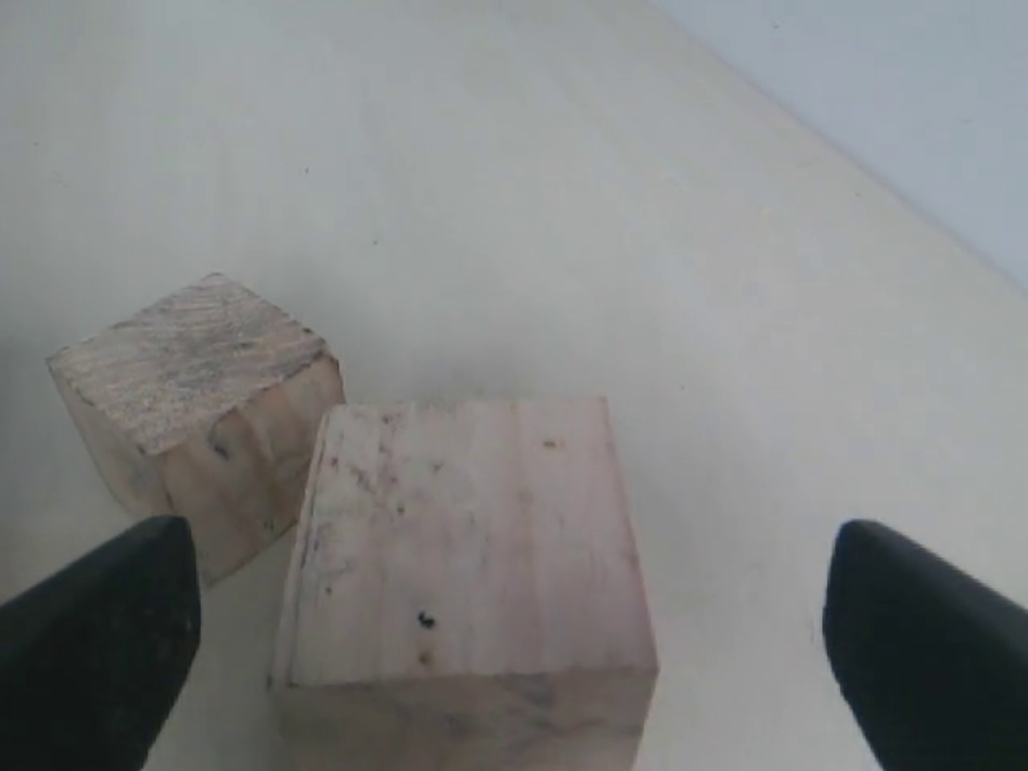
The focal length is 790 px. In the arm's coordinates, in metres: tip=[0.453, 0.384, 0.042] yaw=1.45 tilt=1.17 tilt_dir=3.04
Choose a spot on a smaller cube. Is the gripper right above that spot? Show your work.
Smaller cube: pixel (195, 403)
Where the gripper would land: (510, 607)
Offset right in the picture ≈ -0.071 m
Offset up in the picture ≈ 0.058 m
Picture right, in the arm's axes = (cos(yaw), sin(yaw)) = (cos(1.45), sin(1.45)) = (0.121, 0.993)
Picture up, in the arm's axes = (-sin(yaw), cos(yaw)) = (-0.993, 0.121)
Move = offset right × picture right + offset up × picture up = -0.071 × (0.121, 0.993) + 0.058 × (-0.993, 0.121) = (-0.066, -0.063) m
Goal = tip + move = (0.453, 0.384) + (-0.066, -0.063) = (0.387, 0.321) m
Distance to move = √((-0.066)² + (-0.063)²) = 0.091 m
Lined up (within 0.02 m)? 0.091 ≥ 0.02, so no
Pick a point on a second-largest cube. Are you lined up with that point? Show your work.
Second-largest cube: pixel (468, 548)
Where the gripper would land: (510, 607)
Offset right in the picture ≈ -0.007 m
Offset up in the picture ≈ 0.011 m
Picture right, in the arm's axes = (cos(yaw), sin(yaw)) = (cos(1.45), sin(1.45)) = (0.121, 0.993)
Picture up, in the arm's axes = (-sin(yaw), cos(yaw)) = (-0.993, 0.121)
Move = offset right × picture right + offset up × picture up = -0.007 × (0.121, 0.993) + 0.011 × (-0.993, 0.121) = (-0.012, -0.006) m
Goal = tip + move = (0.453, 0.384) + (-0.012, -0.006) = (0.441, 0.378) m
Distance to move = √((-0.012)² + (-0.006)²) = 0.013 m
Lined up (within 0.02 m)? 0.013 < 0.02, so yes
